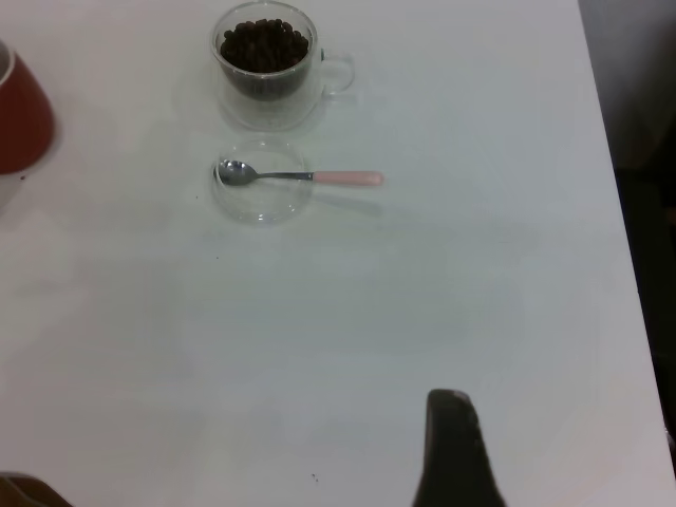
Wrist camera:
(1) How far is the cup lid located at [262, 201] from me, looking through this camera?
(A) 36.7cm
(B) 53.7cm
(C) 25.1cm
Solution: (B)
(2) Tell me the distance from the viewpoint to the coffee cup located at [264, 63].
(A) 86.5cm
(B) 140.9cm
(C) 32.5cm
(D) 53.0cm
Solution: (D)
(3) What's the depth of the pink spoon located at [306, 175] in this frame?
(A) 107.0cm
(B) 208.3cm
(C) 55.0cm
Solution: (C)
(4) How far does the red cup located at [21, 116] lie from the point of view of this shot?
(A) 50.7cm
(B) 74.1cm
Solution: (A)
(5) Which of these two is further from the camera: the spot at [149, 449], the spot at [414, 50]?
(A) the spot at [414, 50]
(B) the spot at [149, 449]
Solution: (A)
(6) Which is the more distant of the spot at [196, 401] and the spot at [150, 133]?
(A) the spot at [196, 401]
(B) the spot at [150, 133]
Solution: (B)
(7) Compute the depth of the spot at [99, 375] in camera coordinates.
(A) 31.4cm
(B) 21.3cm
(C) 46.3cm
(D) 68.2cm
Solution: (C)
